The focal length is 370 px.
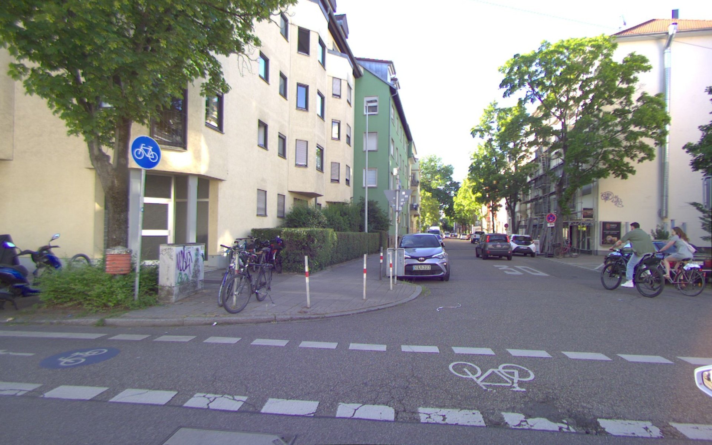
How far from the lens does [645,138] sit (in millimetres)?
24834

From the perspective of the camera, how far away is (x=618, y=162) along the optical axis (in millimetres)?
22020

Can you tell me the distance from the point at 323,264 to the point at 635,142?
2226 cm

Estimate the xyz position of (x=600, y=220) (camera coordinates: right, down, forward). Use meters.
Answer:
(16.68, -0.29, 25.22)

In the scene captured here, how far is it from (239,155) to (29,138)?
5.83 meters

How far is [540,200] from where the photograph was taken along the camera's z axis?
36.4 metres

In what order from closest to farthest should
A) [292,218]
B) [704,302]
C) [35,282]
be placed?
[35,282] → [704,302] → [292,218]

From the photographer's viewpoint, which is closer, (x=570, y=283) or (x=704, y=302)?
(x=704, y=302)

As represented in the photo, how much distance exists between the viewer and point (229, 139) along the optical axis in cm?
1289

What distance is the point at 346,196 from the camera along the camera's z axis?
2525cm

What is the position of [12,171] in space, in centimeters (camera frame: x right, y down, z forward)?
(-981, -148, 1035)

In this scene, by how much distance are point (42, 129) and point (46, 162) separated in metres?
0.90

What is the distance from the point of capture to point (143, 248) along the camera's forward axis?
12.1 metres

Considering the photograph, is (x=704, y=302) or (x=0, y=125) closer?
(x=704, y=302)

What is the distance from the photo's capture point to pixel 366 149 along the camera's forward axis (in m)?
30.8

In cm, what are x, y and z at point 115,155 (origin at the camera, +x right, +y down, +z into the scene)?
(-450, -125, 676)

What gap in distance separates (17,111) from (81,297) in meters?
7.44

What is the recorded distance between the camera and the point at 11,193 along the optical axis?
10.3 meters

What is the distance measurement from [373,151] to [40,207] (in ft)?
77.0

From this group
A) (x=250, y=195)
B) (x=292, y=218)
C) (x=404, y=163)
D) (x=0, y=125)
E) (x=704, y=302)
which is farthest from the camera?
(x=404, y=163)

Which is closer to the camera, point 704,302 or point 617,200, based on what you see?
point 704,302

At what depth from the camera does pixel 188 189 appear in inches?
433

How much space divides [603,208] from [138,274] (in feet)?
92.3
